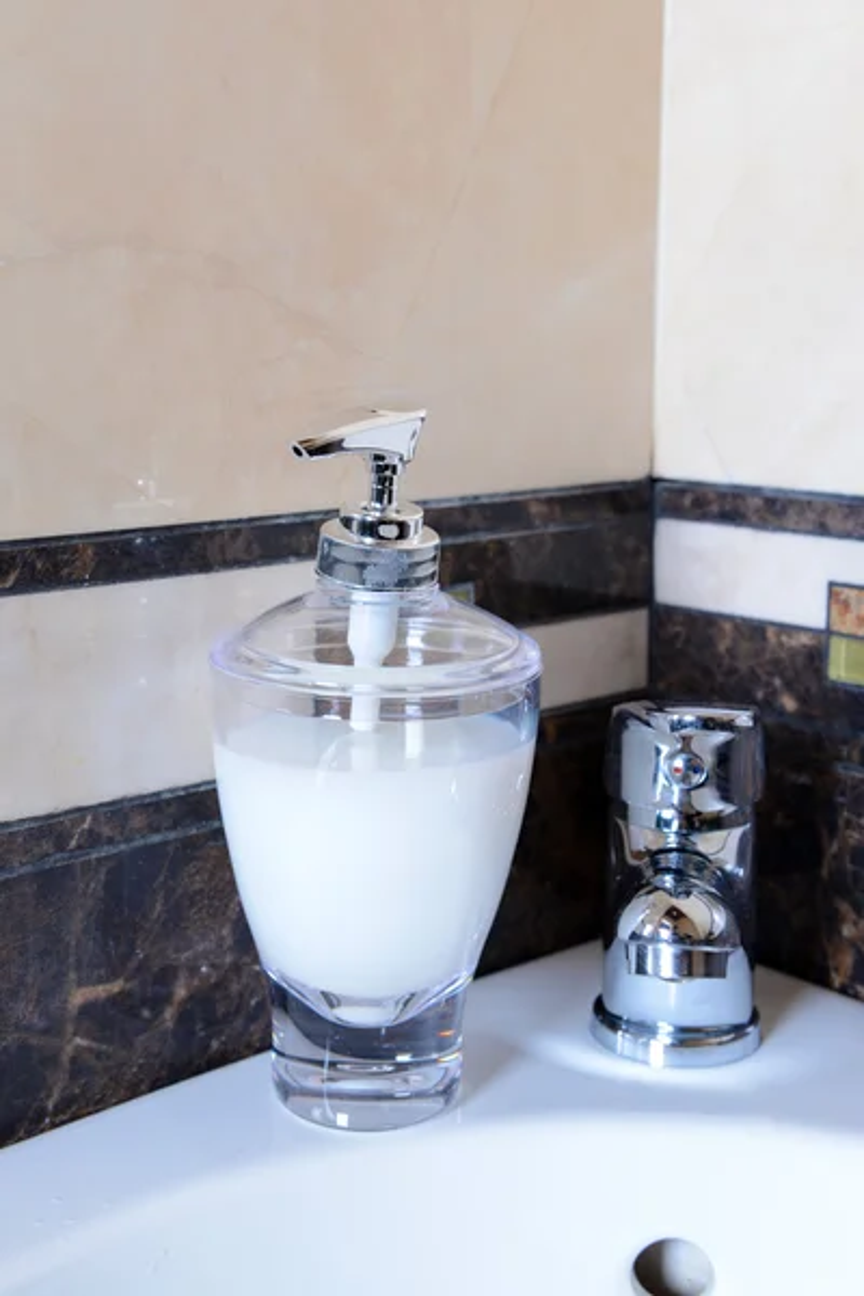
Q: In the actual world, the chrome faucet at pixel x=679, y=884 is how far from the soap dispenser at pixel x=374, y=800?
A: Roughly 125 mm.
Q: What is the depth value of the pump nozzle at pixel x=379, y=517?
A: Roughly 630 mm.
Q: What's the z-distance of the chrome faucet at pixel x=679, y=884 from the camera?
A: Roughly 699 mm.
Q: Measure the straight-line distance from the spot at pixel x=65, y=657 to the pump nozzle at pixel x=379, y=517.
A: Roughly 94 mm.
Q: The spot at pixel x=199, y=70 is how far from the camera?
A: Roughly 650 mm.
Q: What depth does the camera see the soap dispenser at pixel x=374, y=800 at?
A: Roughly 614 mm.
